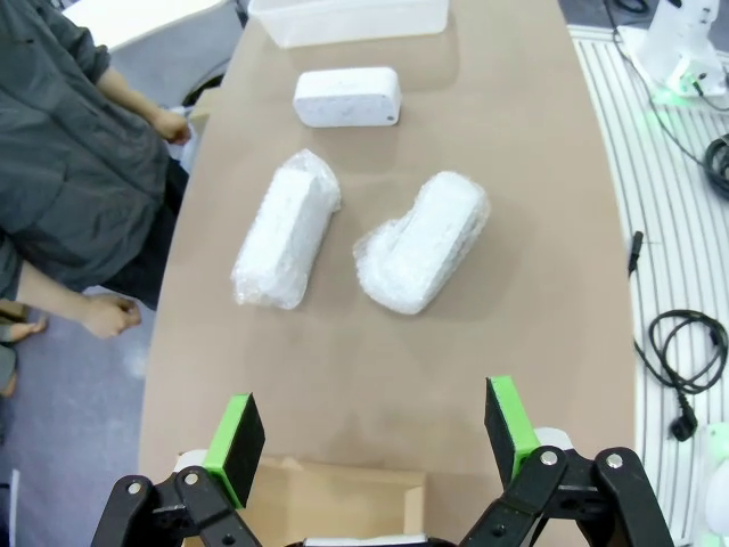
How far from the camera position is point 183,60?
2163 millimetres

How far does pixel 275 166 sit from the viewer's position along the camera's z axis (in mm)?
552

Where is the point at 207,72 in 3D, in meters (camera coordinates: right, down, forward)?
(-0.920, -1.198, 2.060)

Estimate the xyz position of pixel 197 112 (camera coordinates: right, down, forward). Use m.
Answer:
(-0.731, -0.723, 1.581)

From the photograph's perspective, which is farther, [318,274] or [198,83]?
[198,83]

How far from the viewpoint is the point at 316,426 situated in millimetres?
432

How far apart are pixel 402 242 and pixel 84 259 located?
54.7 cm

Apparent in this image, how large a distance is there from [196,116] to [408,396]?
5.267 ft

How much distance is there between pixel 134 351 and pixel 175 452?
139.1 centimetres

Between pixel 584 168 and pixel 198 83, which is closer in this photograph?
pixel 584 168

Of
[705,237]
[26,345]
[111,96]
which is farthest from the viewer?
[26,345]

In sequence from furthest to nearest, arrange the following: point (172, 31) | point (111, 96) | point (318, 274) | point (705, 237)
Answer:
point (172, 31), point (111, 96), point (705, 237), point (318, 274)

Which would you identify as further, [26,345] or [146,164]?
[26,345]

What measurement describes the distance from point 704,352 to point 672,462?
0.567ft

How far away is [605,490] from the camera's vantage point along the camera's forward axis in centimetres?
7.8

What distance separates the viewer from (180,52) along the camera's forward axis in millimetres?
2208

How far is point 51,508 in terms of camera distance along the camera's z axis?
1437 mm

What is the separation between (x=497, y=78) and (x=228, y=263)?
459mm

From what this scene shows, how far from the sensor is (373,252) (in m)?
0.393

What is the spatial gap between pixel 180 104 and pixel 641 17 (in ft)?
8.732

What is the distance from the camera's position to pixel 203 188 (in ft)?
1.863

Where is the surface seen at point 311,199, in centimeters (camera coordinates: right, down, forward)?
(-6.1, -8.8, 44.6)

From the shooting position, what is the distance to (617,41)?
0.673m
